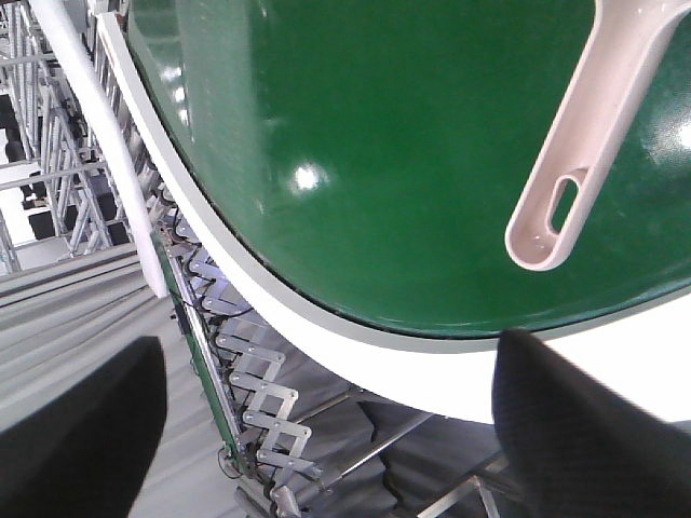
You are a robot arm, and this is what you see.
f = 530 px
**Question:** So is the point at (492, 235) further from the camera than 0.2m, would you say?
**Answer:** yes

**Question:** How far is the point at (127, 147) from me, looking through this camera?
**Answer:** about 1.729m

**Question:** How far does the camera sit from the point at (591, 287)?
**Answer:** about 0.344m

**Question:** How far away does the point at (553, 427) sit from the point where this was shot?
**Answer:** about 0.095m

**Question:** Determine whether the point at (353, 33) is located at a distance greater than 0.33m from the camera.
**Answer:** yes

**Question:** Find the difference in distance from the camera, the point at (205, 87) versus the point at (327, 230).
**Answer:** about 0.211m

